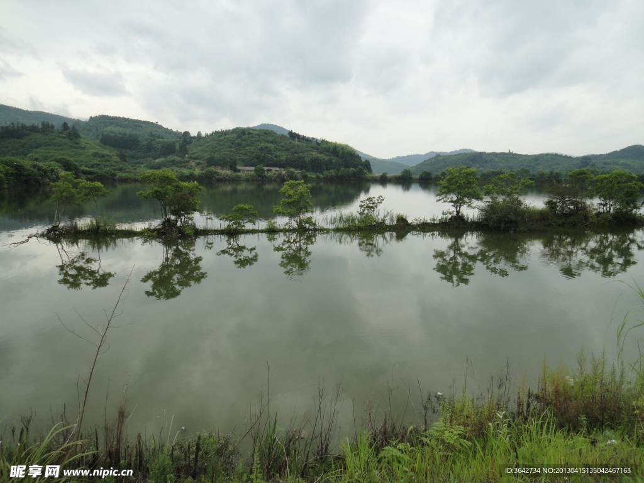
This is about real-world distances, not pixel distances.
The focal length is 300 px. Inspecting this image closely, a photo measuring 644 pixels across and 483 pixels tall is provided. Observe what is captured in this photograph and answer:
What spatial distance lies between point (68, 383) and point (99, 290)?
4.54 metres

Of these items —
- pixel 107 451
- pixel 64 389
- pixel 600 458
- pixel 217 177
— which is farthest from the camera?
pixel 217 177

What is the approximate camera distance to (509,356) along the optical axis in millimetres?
6023

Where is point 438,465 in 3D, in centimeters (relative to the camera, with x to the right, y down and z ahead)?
(121, 233, 306)

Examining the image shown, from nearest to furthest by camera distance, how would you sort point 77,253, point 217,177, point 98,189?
point 77,253
point 98,189
point 217,177

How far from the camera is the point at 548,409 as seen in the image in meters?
4.05

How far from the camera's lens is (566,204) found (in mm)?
20109

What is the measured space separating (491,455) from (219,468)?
3.01m

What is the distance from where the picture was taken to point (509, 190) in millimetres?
20312

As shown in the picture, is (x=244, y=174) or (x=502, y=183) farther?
(x=244, y=174)

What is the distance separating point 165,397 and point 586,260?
1635 centimetres

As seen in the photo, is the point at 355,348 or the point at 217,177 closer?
the point at 355,348

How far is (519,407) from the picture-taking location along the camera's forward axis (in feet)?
13.5

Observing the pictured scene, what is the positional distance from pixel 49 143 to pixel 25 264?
73320mm

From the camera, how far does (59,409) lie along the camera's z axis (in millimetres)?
4637

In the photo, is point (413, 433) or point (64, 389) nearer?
point (413, 433)

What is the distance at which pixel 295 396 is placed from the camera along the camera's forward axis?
4992 mm

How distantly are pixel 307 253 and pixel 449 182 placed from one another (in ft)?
37.0

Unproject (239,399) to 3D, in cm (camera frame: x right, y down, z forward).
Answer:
(-137, 262, 489)

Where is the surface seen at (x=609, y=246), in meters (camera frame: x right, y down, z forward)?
(14.98, 0.25, 15.37)

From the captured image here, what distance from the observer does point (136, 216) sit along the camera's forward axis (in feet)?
67.6

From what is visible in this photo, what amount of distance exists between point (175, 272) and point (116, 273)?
1885mm

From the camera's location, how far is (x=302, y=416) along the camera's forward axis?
15.0 feet
